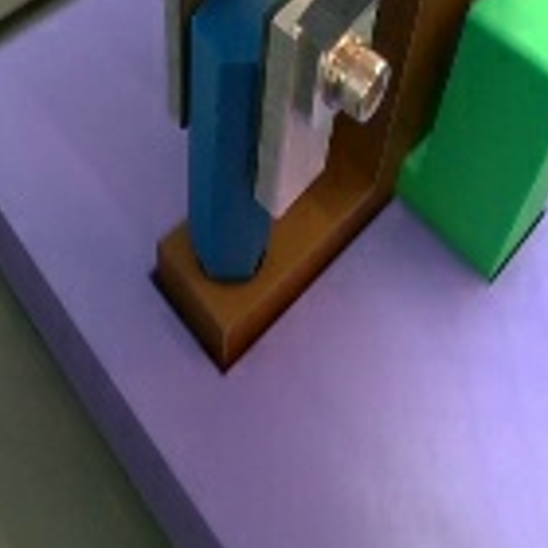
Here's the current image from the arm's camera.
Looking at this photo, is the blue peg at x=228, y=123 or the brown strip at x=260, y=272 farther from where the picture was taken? The more distant is the brown strip.
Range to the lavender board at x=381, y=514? Looks like 0.152 meters.
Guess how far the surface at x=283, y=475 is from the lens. Maybe 0.154 meters.
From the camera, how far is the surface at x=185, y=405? It's 0.160 meters away.
